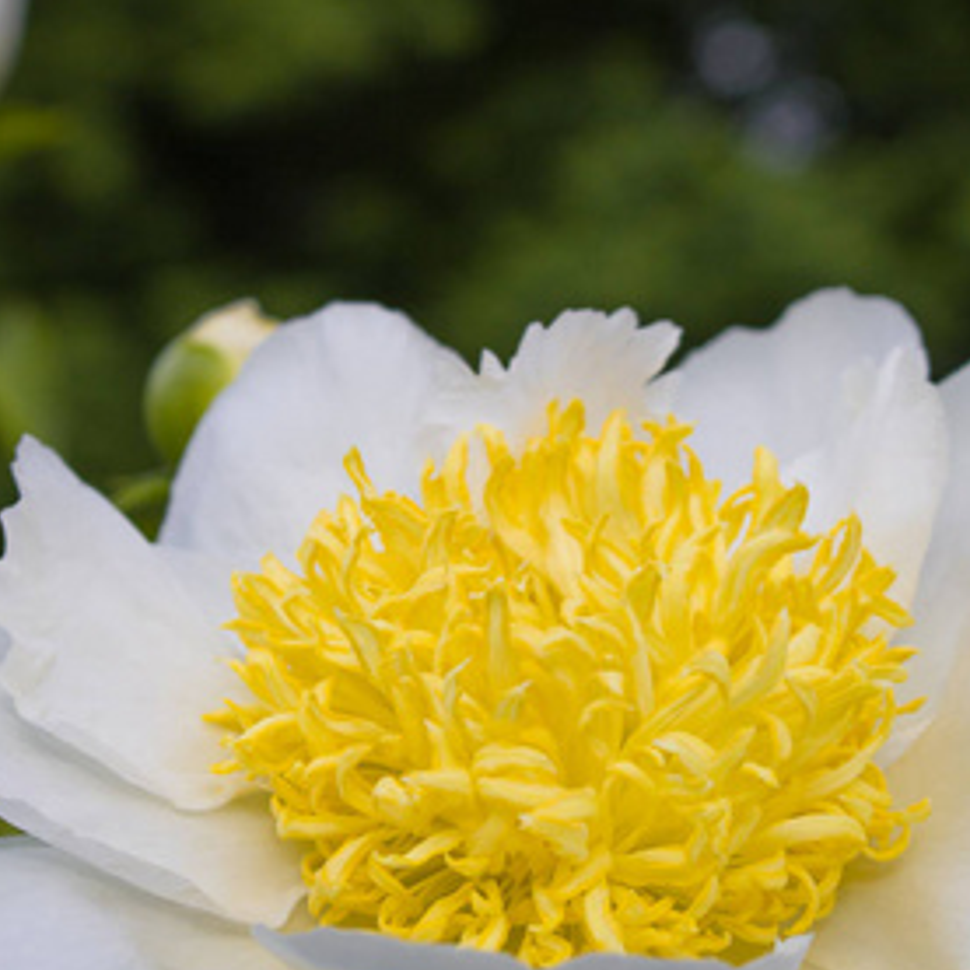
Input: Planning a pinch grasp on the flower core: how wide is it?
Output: 6.3 cm
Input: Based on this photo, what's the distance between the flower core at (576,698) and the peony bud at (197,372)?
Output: 8.4 cm
